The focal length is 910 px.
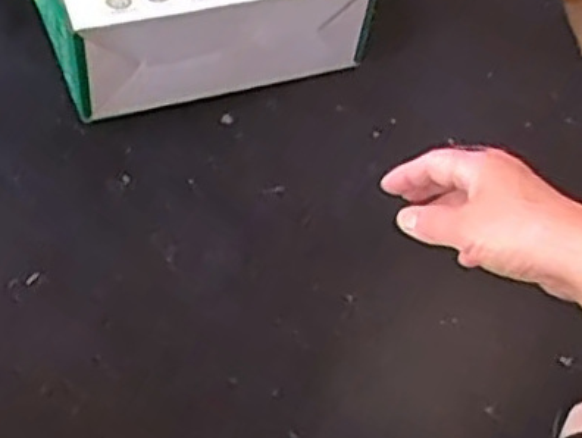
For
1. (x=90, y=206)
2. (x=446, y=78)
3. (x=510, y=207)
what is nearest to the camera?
(x=510, y=207)

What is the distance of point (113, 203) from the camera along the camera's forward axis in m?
1.02

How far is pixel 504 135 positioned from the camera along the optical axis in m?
1.15

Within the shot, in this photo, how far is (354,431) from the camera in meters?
0.90

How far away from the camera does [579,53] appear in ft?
3.88

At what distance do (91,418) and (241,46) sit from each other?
0.45 m

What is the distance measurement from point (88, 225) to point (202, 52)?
235 millimetres

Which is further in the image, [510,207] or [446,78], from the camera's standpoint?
[446,78]

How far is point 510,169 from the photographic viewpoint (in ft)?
1.66

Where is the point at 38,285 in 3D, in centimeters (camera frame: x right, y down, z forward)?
(-26.6, 7.0, 96.6)

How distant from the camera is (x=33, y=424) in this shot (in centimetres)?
87.3

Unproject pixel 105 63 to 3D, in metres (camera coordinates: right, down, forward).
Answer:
(-0.206, -0.172, 0.998)

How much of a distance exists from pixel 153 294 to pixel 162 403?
0.442ft

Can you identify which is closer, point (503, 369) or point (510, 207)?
point (510, 207)

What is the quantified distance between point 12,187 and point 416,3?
0.53 meters

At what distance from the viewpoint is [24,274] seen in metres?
0.97

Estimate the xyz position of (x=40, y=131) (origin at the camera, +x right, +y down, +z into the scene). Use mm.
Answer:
(-290, -101, 1047)

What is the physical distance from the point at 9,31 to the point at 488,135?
0.60 metres

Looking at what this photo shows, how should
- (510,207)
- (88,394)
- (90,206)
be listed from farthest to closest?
(90,206), (88,394), (510,207)

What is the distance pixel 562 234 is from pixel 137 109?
2.266ft

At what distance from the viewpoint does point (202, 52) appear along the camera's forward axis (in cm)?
104.0

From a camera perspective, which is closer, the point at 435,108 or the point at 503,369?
the point at 503,369

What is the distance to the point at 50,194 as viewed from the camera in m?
1.01
